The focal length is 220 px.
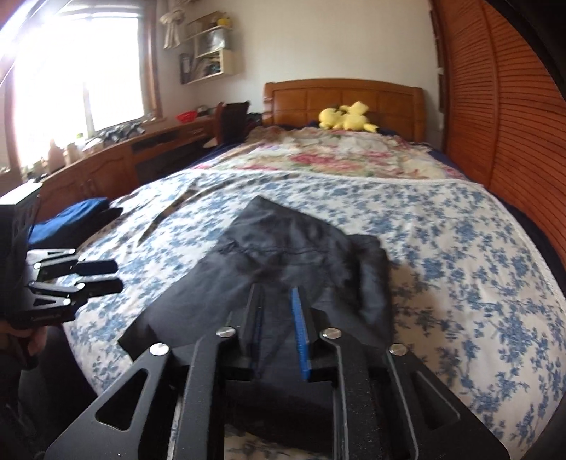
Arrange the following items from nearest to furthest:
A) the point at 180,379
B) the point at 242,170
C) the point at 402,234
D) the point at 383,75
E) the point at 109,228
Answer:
the point at 180,379, the point at 402,234, the point at 109,228, the point at 242,170, the point at 383,75

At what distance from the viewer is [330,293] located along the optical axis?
8.89 inches

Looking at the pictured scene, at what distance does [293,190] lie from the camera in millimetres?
676

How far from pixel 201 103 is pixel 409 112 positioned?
216.4 cm

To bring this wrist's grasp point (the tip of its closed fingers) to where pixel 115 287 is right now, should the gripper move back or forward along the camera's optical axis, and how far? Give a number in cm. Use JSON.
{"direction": "forward", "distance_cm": 4.3}

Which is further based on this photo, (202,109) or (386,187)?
(202,109)

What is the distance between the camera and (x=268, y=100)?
177.5 centimetres

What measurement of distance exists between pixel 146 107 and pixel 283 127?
136.5cm

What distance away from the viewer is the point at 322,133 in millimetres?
1459

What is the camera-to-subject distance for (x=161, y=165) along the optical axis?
4.882ft

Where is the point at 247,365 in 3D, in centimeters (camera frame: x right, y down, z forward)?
(-0.9, 4.3, 6.1)

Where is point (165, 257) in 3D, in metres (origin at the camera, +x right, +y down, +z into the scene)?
(-0.233, 0.047, 0.417)

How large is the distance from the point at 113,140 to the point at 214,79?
1.361 meters

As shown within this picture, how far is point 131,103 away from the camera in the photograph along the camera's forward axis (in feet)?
4.649

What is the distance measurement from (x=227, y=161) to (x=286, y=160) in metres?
0.320

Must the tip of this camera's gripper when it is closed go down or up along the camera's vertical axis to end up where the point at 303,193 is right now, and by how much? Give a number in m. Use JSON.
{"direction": "up", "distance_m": 0.163}

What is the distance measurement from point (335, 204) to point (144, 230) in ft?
1.722

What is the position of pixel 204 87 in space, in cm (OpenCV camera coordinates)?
(-81.0, -166.3, 195.4)

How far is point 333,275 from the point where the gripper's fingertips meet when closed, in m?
0.134

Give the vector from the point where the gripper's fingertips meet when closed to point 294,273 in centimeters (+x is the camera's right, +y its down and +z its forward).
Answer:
(2.1, 0.9, 12.0)

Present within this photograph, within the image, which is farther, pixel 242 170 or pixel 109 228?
pixel 242 170

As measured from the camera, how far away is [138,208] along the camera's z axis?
2.186 feet

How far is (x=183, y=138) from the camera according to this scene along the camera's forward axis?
1.583 metres

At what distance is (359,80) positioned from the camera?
1.419m

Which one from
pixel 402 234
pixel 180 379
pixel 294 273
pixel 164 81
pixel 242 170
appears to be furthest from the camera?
pixel 164 81

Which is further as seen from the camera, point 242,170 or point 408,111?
point 408,111

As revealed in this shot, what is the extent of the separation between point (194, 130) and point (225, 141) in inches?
20.06
